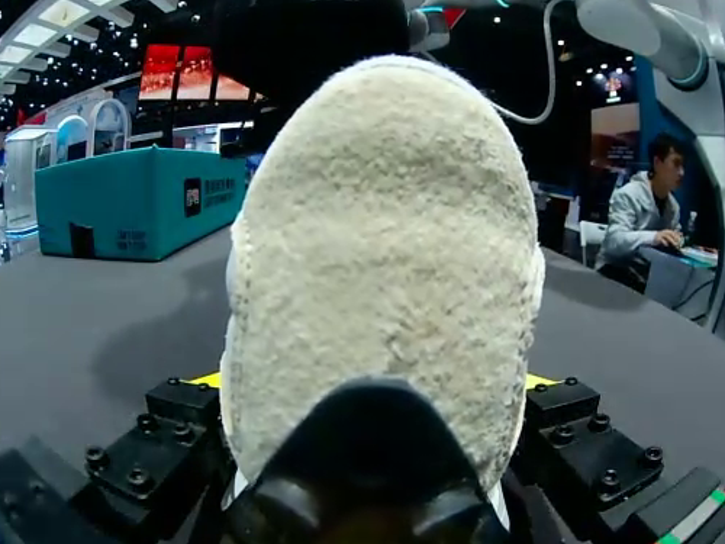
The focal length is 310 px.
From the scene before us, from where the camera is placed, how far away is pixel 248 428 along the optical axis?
54 millimetres

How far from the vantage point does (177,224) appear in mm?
365

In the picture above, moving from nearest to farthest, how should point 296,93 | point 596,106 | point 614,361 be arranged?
point 296,93
point 614,361
point 596,106

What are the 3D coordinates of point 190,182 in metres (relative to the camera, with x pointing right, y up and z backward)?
(-0.254, 0.127, -0.386)

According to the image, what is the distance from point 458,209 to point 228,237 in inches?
18.81

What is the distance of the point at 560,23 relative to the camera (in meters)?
3.038

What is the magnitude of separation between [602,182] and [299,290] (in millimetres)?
5064

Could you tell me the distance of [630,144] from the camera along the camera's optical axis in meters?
2.852

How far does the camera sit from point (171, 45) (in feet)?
13.197

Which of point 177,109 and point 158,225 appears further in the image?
point 177,109

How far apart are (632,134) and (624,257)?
12.314 feet

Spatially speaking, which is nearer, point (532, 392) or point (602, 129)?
point (532, 392)

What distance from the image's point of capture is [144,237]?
0.311 meters

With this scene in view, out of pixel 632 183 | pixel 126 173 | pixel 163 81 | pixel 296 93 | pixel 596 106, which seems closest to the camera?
pixel 296 93

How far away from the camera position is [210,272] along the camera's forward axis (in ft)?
1.004

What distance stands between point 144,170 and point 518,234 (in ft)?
1.279

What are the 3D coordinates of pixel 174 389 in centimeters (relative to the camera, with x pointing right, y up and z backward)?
(-5.7, -3.6, -7.5)

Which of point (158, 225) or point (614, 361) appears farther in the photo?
point (158, 225)

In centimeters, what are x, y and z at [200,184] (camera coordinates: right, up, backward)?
(-25.7, 13.2, -42.2)

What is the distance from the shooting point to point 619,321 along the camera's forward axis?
20.9 centimetres

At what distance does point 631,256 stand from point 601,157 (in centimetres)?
381.1

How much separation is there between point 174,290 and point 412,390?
275 millimetres

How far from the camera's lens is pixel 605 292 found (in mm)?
281
